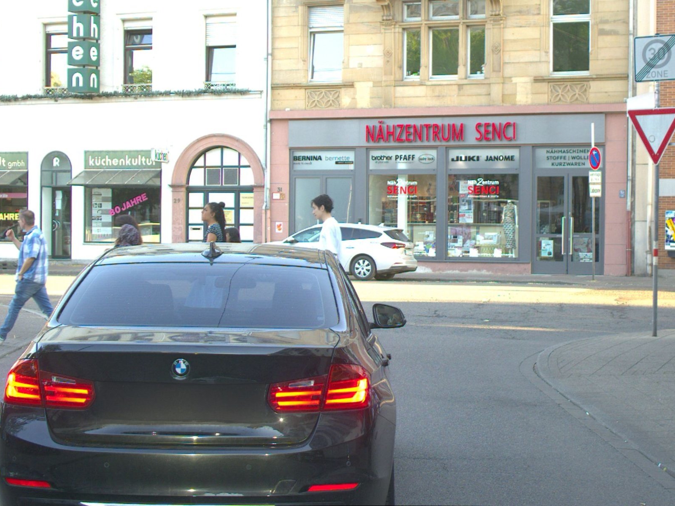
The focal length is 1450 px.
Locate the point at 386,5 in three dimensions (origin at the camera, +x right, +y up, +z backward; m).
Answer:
(1.40, 7.03, -41.29)

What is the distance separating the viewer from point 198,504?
562cm

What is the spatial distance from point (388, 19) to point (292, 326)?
35.6 meters

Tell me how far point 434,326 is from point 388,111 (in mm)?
20801

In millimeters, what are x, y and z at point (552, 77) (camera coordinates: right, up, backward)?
(5889, 4772, -39421)

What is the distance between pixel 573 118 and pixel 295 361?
34.2 meters

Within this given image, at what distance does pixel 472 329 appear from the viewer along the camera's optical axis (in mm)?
20442

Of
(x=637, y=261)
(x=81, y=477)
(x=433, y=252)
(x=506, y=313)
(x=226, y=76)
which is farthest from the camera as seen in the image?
(x=226, y=76)

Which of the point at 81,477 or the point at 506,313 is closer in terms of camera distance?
the point at 81,477

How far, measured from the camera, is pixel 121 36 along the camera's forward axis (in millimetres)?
44591

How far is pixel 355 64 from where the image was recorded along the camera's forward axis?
147ft

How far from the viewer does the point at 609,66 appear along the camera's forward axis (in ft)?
127

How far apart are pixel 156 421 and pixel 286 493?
0.61 meters

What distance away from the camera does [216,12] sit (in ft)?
142

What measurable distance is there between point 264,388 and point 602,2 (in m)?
37.3

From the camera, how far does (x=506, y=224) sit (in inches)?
1627

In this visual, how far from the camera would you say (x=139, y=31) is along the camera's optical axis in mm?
44703

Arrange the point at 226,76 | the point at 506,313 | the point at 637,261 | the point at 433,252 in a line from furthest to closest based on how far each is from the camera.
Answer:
the point at 226,76, the point at 433,252, the point at 637,261, the point at 506,313

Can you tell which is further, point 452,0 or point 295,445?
point 452,0

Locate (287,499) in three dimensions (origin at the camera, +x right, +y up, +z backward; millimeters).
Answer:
(-201, -985, -5803)

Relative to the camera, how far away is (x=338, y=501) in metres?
5.80

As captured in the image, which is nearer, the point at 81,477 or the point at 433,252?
the point at 81,477

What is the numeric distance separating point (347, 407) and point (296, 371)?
342mm
